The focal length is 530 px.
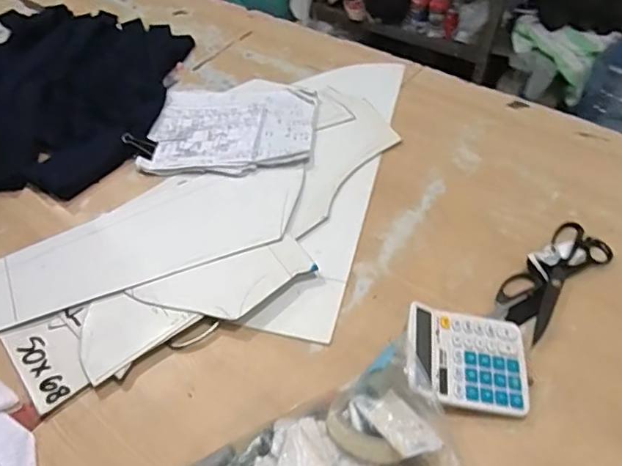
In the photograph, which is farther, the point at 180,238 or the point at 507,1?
the point at 507,1

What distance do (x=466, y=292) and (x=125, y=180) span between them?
576 millimetres

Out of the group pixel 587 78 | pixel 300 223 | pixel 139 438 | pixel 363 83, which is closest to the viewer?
pixel 139 438

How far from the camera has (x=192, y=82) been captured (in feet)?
3.496

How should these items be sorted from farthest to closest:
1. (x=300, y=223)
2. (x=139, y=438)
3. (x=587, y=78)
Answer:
(x=587, y=78)
(x=300, y=223)
(x=139, y=438)

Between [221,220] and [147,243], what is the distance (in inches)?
4.46

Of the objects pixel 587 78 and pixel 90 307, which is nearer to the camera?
pixel 90 307

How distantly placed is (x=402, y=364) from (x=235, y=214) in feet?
1.140

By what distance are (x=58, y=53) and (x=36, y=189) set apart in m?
0.352

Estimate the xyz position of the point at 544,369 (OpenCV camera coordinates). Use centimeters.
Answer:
(28.1, 16.5, 65.2)

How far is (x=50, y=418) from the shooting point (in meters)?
0.628

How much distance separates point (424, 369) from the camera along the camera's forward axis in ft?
2.021

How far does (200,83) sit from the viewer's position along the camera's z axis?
1.065m

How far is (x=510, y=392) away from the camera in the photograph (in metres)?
0.619

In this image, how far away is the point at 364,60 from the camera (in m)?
1.088

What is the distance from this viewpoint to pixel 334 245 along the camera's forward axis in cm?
78.0

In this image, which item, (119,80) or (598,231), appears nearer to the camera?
(598,231)

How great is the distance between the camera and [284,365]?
66.2 cm

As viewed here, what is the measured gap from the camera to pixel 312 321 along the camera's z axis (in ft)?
2.311

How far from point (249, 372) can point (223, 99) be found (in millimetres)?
565

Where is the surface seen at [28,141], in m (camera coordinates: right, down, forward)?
(-0.506, -0.165, 0.940)

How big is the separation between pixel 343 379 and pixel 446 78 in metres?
0.651

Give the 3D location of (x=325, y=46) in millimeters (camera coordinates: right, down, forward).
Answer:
(29, -386, 1105)
